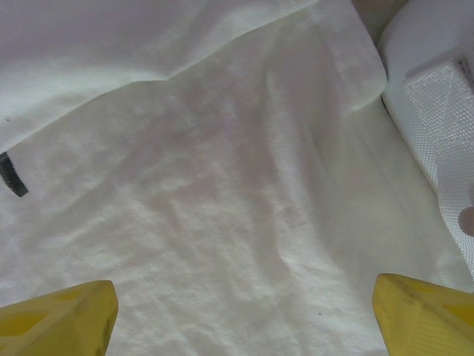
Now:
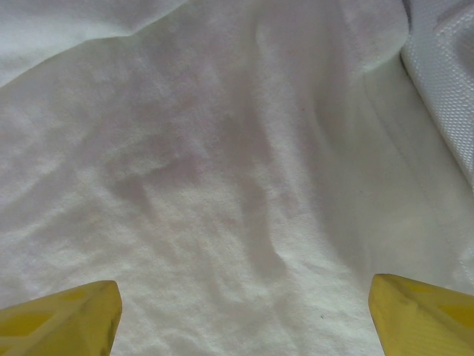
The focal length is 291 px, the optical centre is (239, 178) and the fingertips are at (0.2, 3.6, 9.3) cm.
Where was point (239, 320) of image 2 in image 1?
[249, 317]
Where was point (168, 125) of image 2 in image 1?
[193, 150]
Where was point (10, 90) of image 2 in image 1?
[67, 120]
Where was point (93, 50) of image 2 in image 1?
[135, 90]
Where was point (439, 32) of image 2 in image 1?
[406, 85]
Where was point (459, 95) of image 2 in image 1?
[425, 132]
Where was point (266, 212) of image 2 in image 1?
[273, 223]
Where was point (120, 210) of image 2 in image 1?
[150, 220]
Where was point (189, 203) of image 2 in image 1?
[209, 215]
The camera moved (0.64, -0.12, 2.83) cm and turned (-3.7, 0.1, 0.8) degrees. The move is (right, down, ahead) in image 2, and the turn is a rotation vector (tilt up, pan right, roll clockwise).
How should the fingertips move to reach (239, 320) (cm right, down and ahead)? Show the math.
Match in image 1: (249, 317)
Lens distortion: small
Without the rotation = (249, 317) rotated by (3.7, -0.1, -0.8) degrees = (250, 294)
Shift in y = 294 - 320 = -26 px
Pixels from centre = 294 - 178 = 116 px
Depth = (focal length · move down - pixels from centre · move ahead) / shift = (291 · (-0.12) - 116 · 2.83) / (-26) = (-34.92 - 328.28) / (-26) = -363.2 / (-26) = 14.0 cm
Right of the camera = (x - centre x) · depth / focal length = (239 - 239) · 14.0 / 291 = 0.0 cm
Down from the camera = (y - centre y) · depth / focal length = (320 - 178) · 14.0 / 291 = 6.8 cm
From the fingertips = (right, down, depth) - fingertips = (0.0, 6.8, 14.0) - (0.2, 3.6, 9.3) = (-0.2, 3.2, 4.7) cm
Between the fingers? no
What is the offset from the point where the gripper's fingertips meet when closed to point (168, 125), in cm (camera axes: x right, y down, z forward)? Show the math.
Match in image 1: (193, 150)
Lens distortion: small
Without the rotation = (193, 150) rotated by (3.7, -0.1, -0.8) degrees = (192, 132)
Shift in x = 192 - 168 = 24 px
Pixels from centre = 192 - 239 = -47 px
Depth = (focal length · move right - pixels from centre · move ahead) / shift = (291 · 0.64 - (-47) · 2.83) / 24 = (186.24 - (-133.01)) / 24 = 319.25 / 24 = 13.3 cm
Right of the camera = (x - centre x) · depth / focal length = (168 - 239) · 13.3 / 291 = -3.2 cm
Down from the camera = (y - centre y) · depth / focal length = (125 - 178) · 13.3 / 291 = -2.4 cm
From the fingertips = (right, down, depth) - fingertips = (-3.2, -2.4, 13.3) - (0.2, 3.6, 9.3) = (-3.4, -6.0, 4.0) cm
Between the fingers? no
